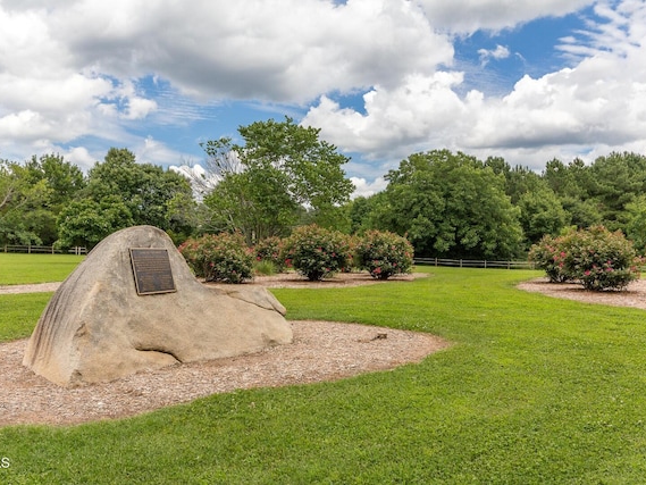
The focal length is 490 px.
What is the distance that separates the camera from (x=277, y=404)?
479cm

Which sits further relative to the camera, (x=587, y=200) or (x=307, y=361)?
(x=587, y=200)

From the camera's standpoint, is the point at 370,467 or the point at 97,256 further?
the point at 97,256

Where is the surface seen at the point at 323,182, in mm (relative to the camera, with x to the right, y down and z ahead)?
(10, -3565, 28758)

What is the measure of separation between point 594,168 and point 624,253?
169 ft

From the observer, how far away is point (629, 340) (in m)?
7.50

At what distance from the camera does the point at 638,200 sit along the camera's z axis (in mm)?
45086

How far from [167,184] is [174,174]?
127 inches

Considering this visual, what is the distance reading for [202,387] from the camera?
546cm

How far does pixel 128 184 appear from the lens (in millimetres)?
48207

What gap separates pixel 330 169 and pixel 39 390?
24.1 meters

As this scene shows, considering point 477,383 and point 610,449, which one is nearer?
point 610,449

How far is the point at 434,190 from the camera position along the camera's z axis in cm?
3882

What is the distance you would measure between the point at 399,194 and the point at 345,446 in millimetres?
37161

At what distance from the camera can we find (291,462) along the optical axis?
12.0 ft

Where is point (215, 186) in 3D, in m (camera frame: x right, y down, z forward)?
(-6.67, -3.45, 30.25)

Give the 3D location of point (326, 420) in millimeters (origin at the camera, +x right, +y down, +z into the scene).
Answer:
(32, 1605, 4376)

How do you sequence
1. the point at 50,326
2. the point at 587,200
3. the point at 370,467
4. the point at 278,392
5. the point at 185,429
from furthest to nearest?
the point at 587,200 > the point at 50,326 > the point at 278,392 > the point at 185,429 > the point at 370,467

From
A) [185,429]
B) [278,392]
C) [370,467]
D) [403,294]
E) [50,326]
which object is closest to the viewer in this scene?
[370,467]

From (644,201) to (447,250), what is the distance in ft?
60.8

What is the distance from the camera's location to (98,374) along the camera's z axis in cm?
565

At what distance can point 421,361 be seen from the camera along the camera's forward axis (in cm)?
632

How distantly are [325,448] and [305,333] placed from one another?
4596mm
